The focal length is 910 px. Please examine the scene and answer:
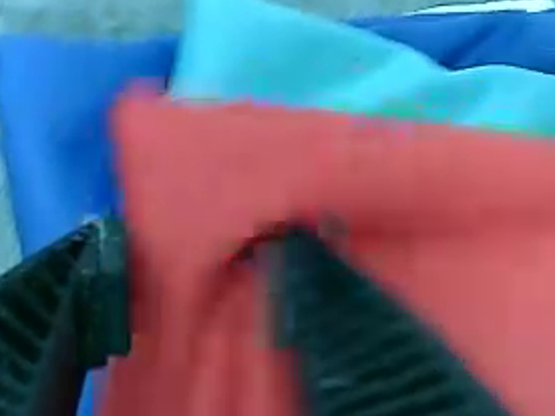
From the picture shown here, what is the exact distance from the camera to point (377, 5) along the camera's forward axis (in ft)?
0.903

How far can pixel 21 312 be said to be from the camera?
0.109 metres

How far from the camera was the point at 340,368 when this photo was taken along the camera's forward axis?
3.90 inches

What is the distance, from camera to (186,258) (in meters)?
0.130

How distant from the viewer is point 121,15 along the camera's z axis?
0.243 m
